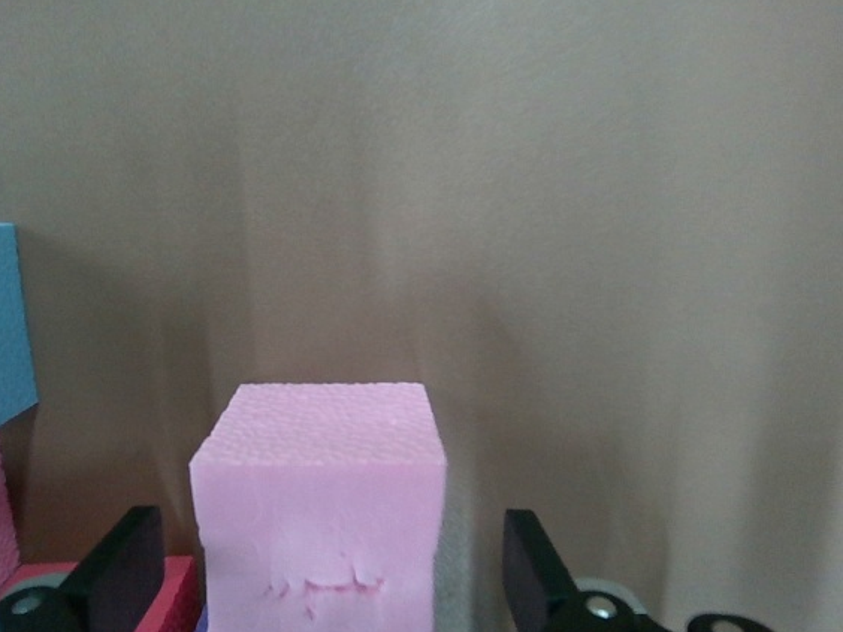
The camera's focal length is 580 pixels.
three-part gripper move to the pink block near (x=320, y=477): 0.1 cm left, then 3.1 cm up, then 3.2 cm back
